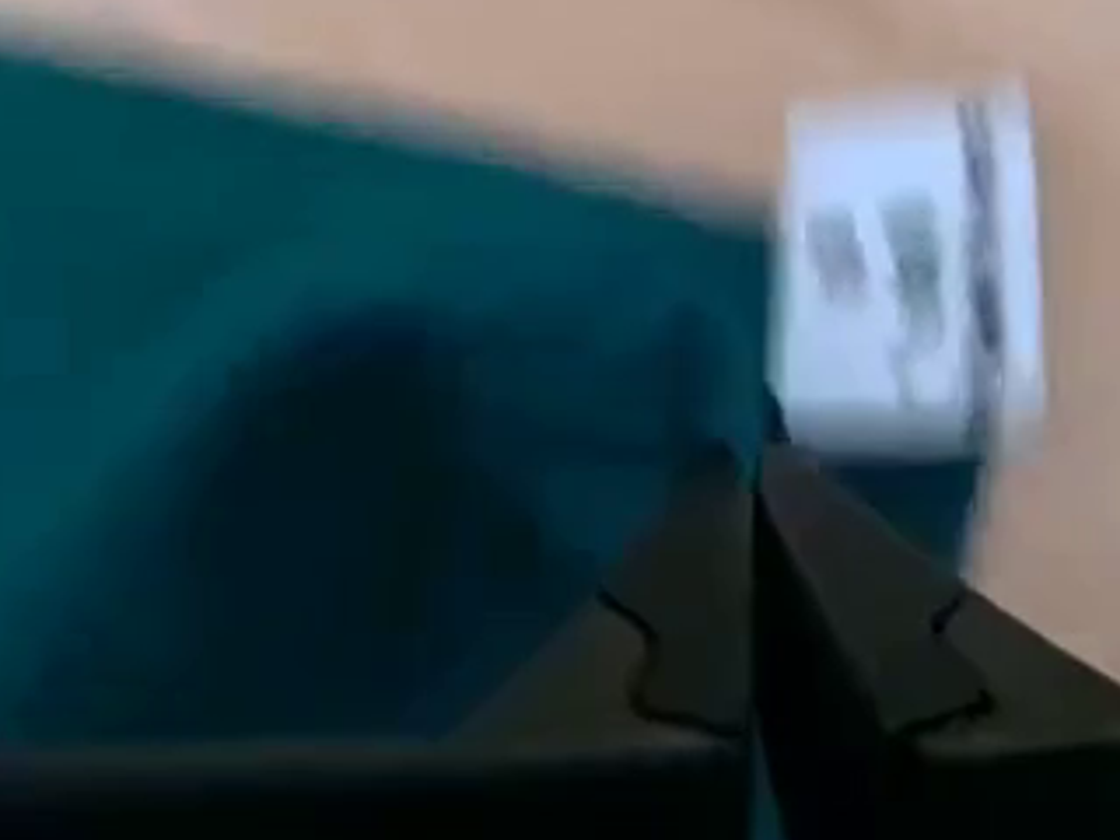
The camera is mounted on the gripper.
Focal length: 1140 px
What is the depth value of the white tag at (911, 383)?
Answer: 6.3in
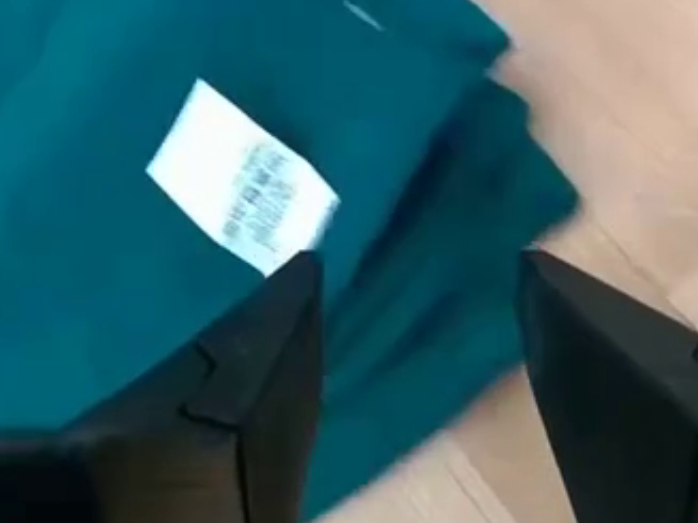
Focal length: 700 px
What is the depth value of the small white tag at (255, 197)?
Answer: 6.2in
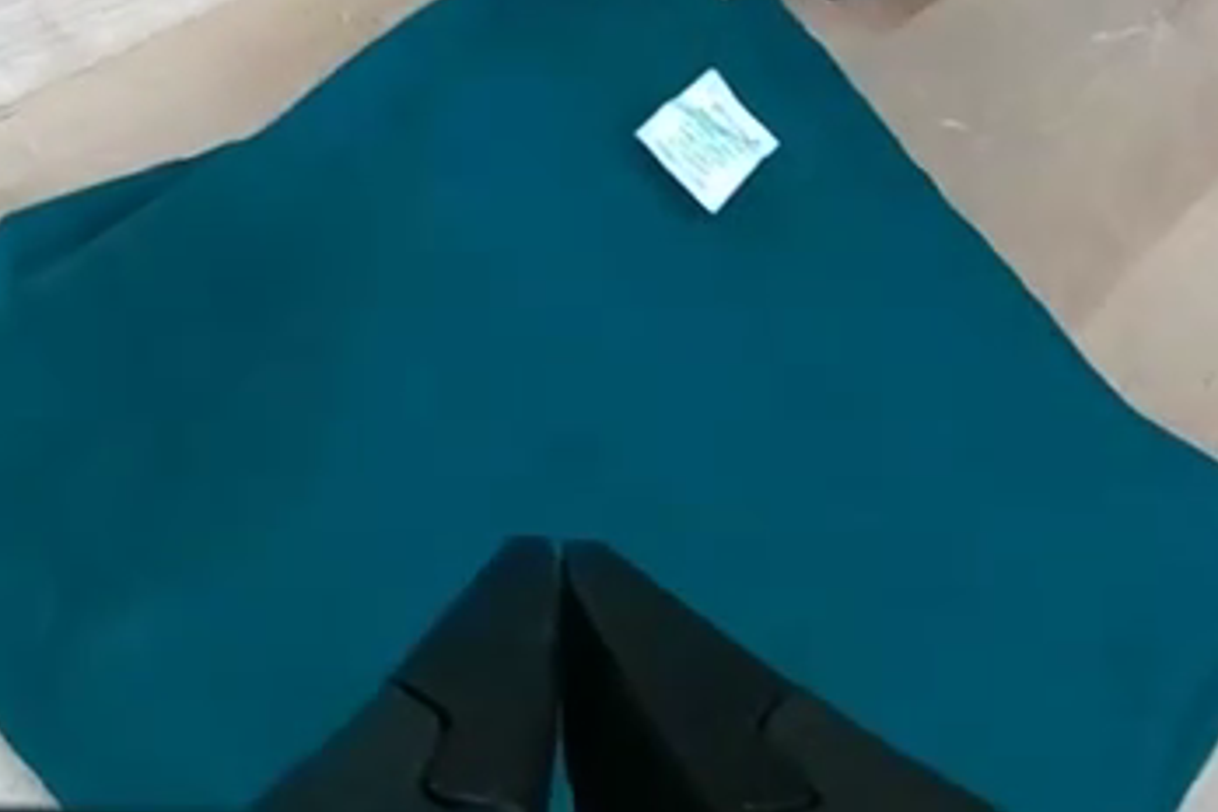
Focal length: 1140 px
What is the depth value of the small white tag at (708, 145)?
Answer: 11.1in
